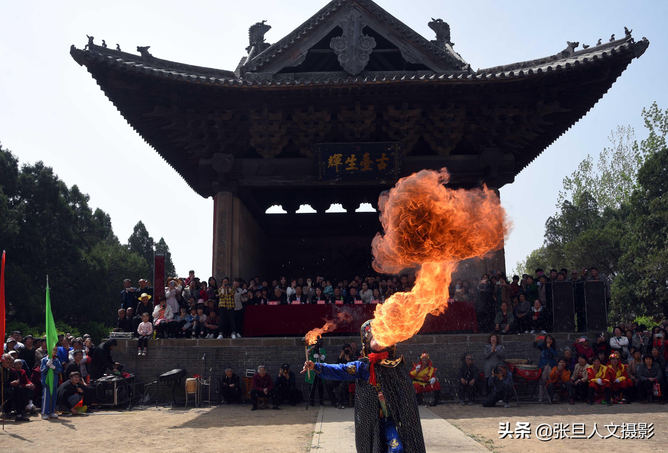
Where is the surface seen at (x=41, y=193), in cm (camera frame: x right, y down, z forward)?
(-2019, -226, 3862)

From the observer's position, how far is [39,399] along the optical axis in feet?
37.0

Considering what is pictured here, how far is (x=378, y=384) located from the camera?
207 inches

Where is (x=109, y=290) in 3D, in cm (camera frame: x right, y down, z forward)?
(-1695, 483, 4225)

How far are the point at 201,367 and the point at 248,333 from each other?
124 centimetres

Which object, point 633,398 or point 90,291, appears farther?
point 90,291

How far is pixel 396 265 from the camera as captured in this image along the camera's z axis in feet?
44.3

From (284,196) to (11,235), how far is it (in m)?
23.3

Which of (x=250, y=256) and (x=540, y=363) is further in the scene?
(x=250, y=256)

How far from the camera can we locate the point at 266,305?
41.7ft

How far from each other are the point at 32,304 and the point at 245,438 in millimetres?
29719

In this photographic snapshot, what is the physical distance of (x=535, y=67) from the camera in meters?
13.0

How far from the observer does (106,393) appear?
11.3m

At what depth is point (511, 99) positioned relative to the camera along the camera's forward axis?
13258 millimetres

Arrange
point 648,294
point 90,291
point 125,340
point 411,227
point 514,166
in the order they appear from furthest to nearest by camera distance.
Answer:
point 90,291 → point 648,294 → point 514,166 → point 125,340 → point 411,227

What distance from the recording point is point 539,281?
1285 cm

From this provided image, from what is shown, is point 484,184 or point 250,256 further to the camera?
point 250,256

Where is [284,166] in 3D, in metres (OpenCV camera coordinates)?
(-1.27, -1.56, 14.43)

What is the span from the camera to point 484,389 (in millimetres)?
11508

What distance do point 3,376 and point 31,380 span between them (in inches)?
46.0

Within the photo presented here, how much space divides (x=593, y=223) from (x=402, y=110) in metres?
37.7

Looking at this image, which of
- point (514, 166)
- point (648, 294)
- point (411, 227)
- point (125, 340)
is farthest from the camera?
point (648, 294)

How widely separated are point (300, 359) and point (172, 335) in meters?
2.95
